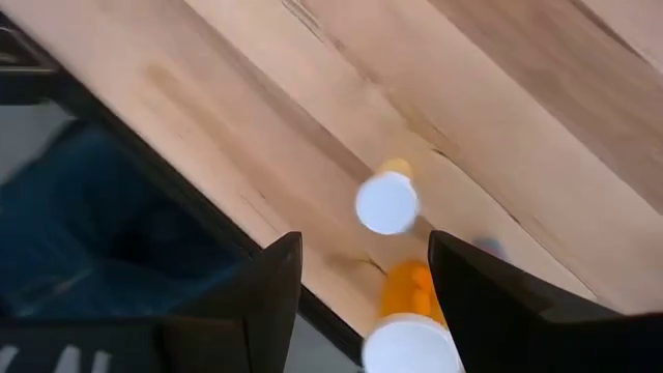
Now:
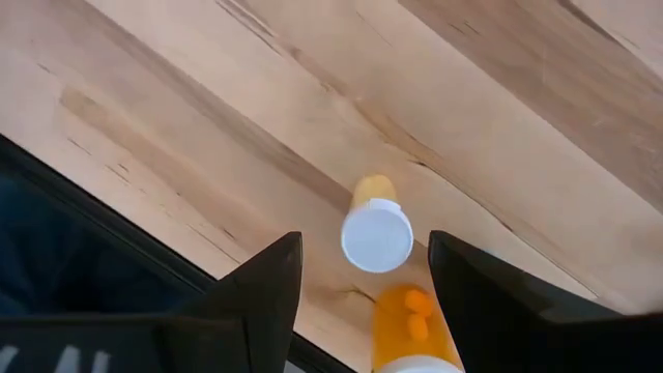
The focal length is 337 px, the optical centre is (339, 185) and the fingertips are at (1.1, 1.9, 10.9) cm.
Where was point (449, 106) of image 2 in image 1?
[471, 103]
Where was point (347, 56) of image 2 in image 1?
[384, 52]
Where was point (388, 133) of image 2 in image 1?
[414, 122]
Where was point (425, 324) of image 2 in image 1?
[428, 300]
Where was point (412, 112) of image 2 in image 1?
[437, 105]
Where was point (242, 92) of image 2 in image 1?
[291, 76]
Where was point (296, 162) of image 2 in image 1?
[330, 140]
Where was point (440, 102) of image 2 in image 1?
[464, 98]
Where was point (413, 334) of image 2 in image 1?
[417, 308]
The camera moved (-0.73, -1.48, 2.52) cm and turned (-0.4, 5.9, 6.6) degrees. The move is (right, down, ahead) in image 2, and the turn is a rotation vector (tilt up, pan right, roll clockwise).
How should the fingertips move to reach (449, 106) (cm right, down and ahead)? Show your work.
Same point in image 1: (471, 103)
Lens distortion: small
With the camera's turn undone = (471, 103) rotated by (0.4, -5.9, -6.6) degrees = (423, 91)
Disparity in x = 423 - 449 = -26 px
Pixels from centre = 423 - 339 = 84 px
Depth = (focal length * move right - pixels from centre * move ahead) / disparity = (337 * (-0.73) - 84 * 2.52) / (-26) = (-246.01 - 211.68) / (-26) = -457.69 / (-26) = 17.6 cm
Right of the camera = (x - centre x) * depth / focal length = (449 - 339) * 17.6 / 337 = 5.7 cm
Down from the camera = (y - centre y) * depth / focal length = (106 - 185) * 17.6 / 337 = -4.1 cm
Offset = (right, down, depth) - fingertips = (5.7, -4.1, 17.6) - (1.1, 1.9, 10.9) = (4.6, -6.0, 6.7) cm
Would closing now pinch that exact spot? no
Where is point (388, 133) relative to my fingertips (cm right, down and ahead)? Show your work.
Same point in image 1: (414, 122)
Lens distortion: small
With the camera's turn undone = (414, 122) rotated by (0.4, -5.9, -6.6) degrees = (371, 114)
Disparity in y = 114 - 133 = -19 px
Pixels from centre = 114 - 185 = -71 px
Depth = (focal length * move down - pixels from centre * move ahead) / disparity = (337 * (-1.48) - (-71) * 2.52) / (-19) = (-498.76 - (-178.92)) / (-19) = -319.84 / (-19) = 16.8 cm
Right of the camera = (x - centre x) * depth / focal length = (388 - 339) * 16.8 / 337 = 2.4 cm
Down from the camera = (y - centre y) * depth / focal length = (133 - 185) * 16.8 / 337 = -2.6 cm
Offset = (right, down, depth) - fingertips = (2.4, -2.6, 16.8) - (1.1, 1.9, 10.9) = (1.3, -4.5, 5.9) cm
Would closing now pinch that exact spot? no
